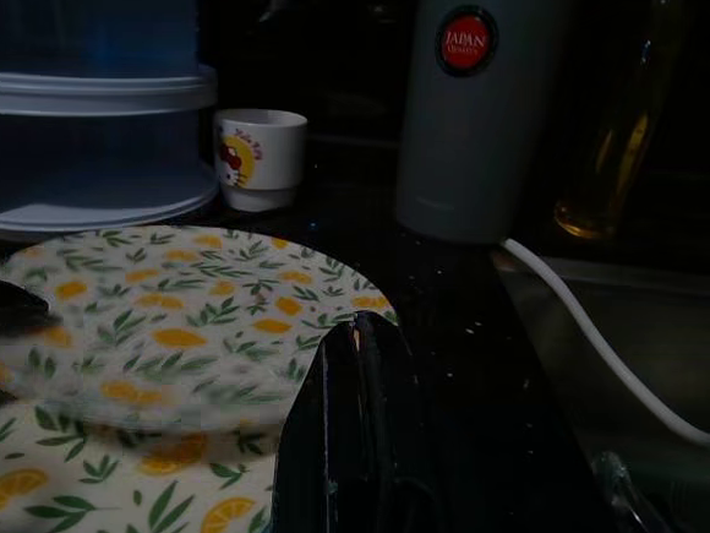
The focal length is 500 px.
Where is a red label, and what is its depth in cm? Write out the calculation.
Pixel: (467, 34)
Edge pixels: (442, 42), (489, 42)
Size in the image = 489 − 442 = 47 px
Real size ≈ 3.3 cm
Depth = focal length × real size / size in the image = 500 × 3.3 / 47 = 35.1 cm
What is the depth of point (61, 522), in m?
0.159
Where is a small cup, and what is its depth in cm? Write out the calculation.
Pixel: (260, 143)
Edge pixels: (216, 160), (302, 160)
Size in the image = 302 − 216 = 86 px
Real size ≈ 7.7 cm
Depth = focal length × real size / size in the image = 500 × 7.7 / 86 = 44.8 cm
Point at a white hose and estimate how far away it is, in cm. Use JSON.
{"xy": [640, 390], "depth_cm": 39.3}
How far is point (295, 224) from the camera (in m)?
0.438
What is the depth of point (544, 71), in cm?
36.1
